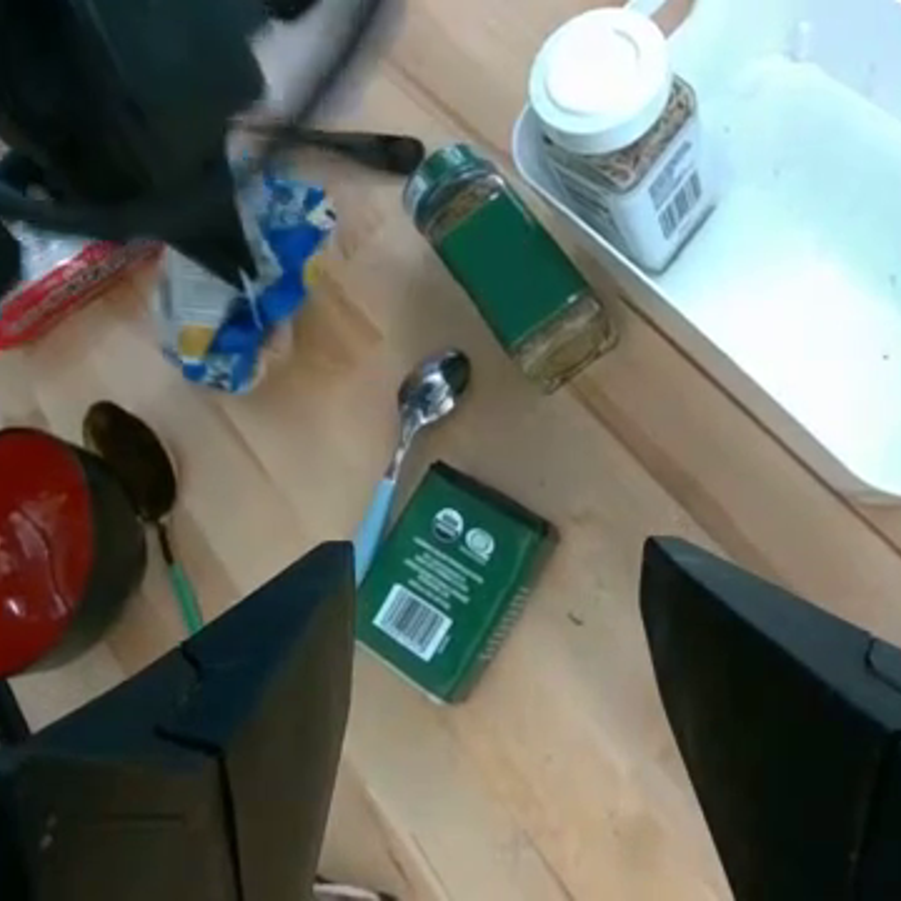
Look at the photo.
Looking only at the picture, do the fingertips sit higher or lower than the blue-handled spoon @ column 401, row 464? lower
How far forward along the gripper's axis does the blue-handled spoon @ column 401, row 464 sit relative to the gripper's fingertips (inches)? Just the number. 9.5
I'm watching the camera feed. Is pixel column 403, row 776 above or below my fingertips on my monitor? below
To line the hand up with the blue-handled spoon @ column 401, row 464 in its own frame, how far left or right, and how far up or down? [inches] 1.1 to the left, then 3.1 down
